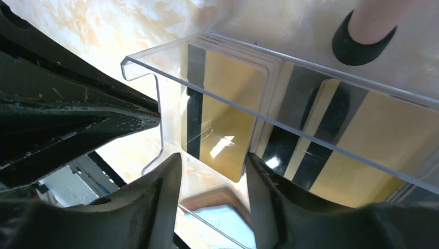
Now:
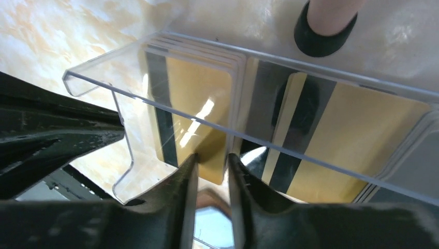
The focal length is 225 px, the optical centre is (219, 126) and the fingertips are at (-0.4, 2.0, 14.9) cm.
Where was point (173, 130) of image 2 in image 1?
[200, 127]
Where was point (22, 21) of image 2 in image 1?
[79, 14]
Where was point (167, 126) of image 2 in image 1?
[197, 122]
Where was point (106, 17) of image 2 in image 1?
[155, 16]
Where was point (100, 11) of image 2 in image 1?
[150, 10]
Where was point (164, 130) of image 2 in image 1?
[194, 126]
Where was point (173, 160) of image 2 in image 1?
[196, 156]
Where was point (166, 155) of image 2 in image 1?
[190, 151]
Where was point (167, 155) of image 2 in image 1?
[191, 151]
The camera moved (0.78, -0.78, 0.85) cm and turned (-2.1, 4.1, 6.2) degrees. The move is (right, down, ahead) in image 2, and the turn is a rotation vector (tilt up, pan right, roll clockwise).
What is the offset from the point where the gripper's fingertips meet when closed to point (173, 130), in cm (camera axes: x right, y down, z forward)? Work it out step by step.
Same point in image 1: (200, 127)
Lens distortion: too large to triangulate
Depth by eye ~ 14.2 cm
Right of the camera = (x - centre x) * depth / focal length = (173 - 219) * 14.2 / 225 = -2.9 cm
Down from the camera = (y - centre y) * depth / focal length = (130 - 126) * 14.2 / 225 = 0.3 cm
From the fingertips = (right, down, depth) - fingertips = (-2.9, 0.3, 14.2) - (-0.4, 2.0, 14.9) = (-2.5, -1.7, -0.7) cm
Would closing now pinch that exact spot? maybe
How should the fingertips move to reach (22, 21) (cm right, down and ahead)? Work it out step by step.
Same point in image 1: (79, 14)
Lens distortion: small
Without the rotation = (79, 14) rotated by (2.1, -4.1, -6.2) degrees = (40, 15)
Disparity in x = 40 - 22 = 18 px
Pixels from centre = 40 - 219 = -179 px
Depth = (focal length * move right - pixels from centre * move ahead) / disparity = (225 * 0.78 - (-179) * 0.85) / 18 = (175.5 - (-152.15)) / 18 = 327.65 / 18 = 18.2 cm
Right of the camera ~ -16.2 cm
Down from the camera ~ -8.6 cm
From the fingertips = (right, down, depth) - fingertips = (-16.2, -8.6, 18.2) - (-0.4, 2.0, 14.9) = (-15.8, -10.6, 3.3) cm
Would closing now pinch that exact spot? no
